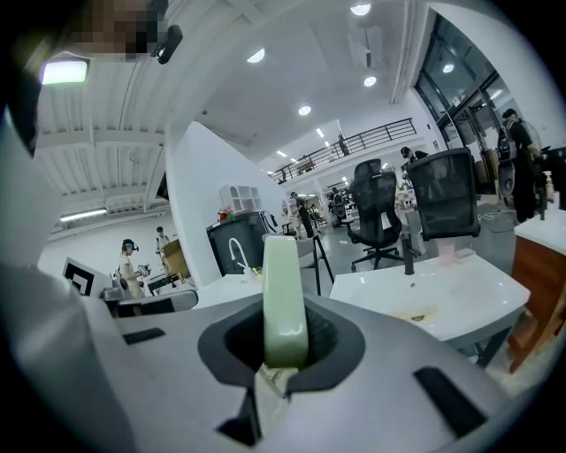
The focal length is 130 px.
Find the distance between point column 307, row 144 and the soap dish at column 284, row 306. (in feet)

25.3 feet

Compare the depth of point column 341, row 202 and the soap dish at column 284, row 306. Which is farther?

point column 341, row 202

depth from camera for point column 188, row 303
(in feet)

0.5 feet

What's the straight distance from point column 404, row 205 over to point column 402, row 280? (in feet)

7.4 feet

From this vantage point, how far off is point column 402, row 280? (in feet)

1.4 feet

